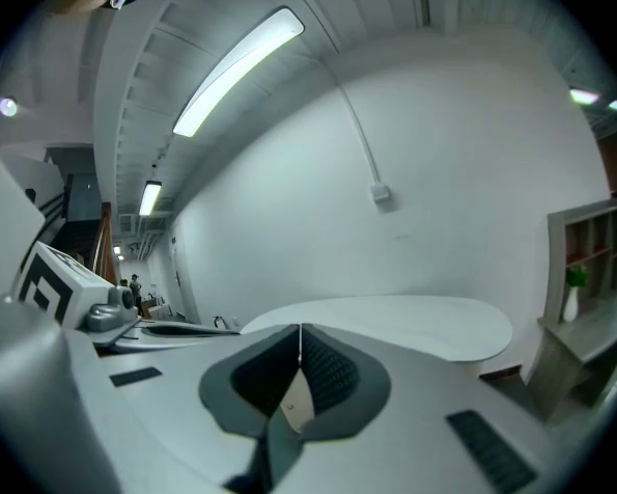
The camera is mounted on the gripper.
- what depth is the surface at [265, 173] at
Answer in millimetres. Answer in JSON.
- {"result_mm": 1499}
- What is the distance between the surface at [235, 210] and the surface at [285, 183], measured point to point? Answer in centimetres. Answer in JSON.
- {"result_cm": 80.8}
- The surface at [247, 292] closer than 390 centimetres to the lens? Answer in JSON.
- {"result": true}
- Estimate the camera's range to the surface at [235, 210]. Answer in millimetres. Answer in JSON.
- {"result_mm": 1792}
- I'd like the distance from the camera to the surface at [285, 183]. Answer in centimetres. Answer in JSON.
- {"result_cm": 138.6}
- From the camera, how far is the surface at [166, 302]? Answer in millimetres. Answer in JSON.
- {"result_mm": 4146}
